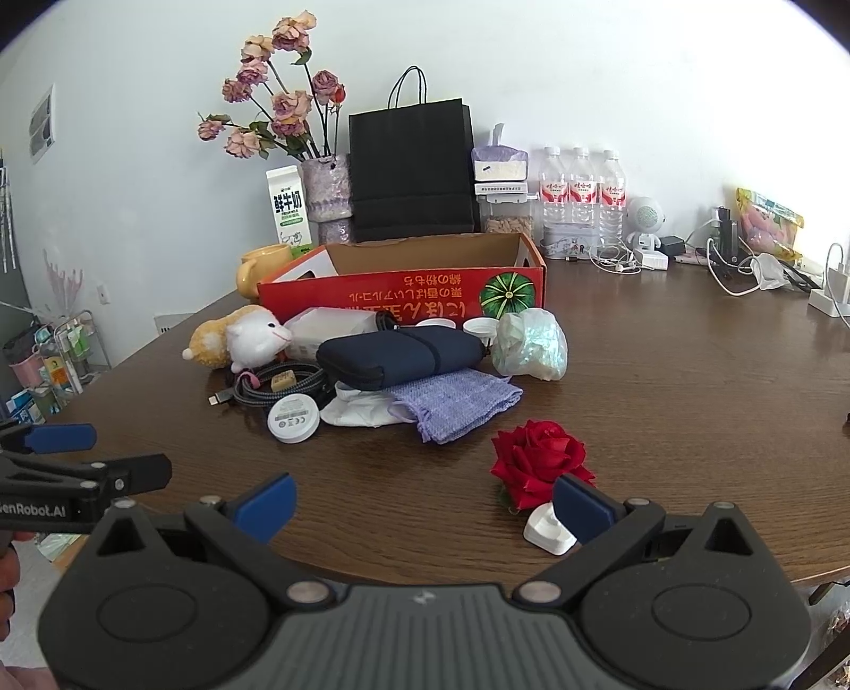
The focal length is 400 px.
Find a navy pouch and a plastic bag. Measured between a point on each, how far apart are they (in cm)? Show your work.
Navy pouch: pixel (379, 360), depth ≈ 26.9 cm
Plastic bag: pixel (529, 343), depth ≈ 29.5 cm
Offset across the image ≈ 11.2 cm
Depth offset = 29.5 - 26.9 = 2.6 cm
Straight-line distance = sqrt(offset across the image^2 + depth offset^2) = sqrt(11.2^2 + 2.6^2) = 11.5 cm
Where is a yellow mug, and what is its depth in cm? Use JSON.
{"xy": [261, 262], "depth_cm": 61.1}
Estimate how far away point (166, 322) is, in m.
1.250
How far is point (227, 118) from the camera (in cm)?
66.9
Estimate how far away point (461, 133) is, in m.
0.636
